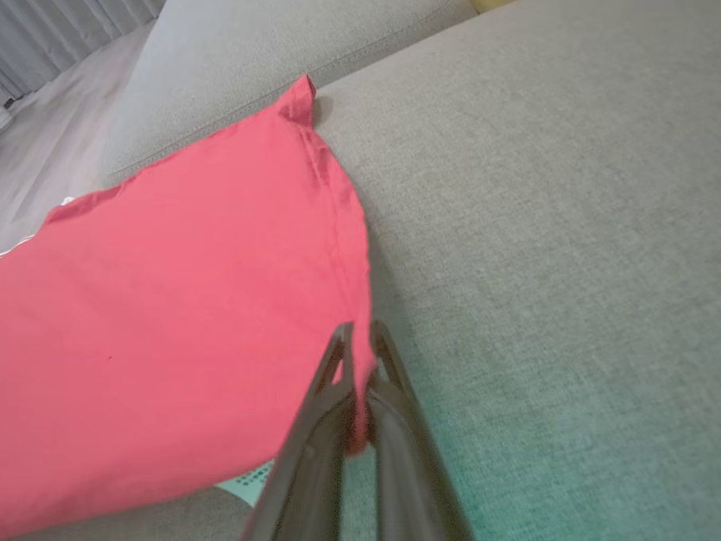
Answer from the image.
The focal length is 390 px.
Checking: how far is point (639,463) from my camera right now in centimetres?
11.4cm

Checking: how far is point (514,336) from my camera right now in centimetres?
14.7cm

Checking: how far is point (120,52) from my camera right now in centimetres?
268.6cm

Checking: how far is point (568,230) from my camera right now in centimetres?
16.8cm

Checking: how far is point (34,207) from my camera right now in centimetres?
151.0cm

Checking: how far is point (418,96) from my camera right now in centimetres?
27.5cm

What is the distance between the camera and point (525,275) in centimetres?
16.1cm

How far is point (418,96) away from point (639,463) in centimetres?
24.4cm

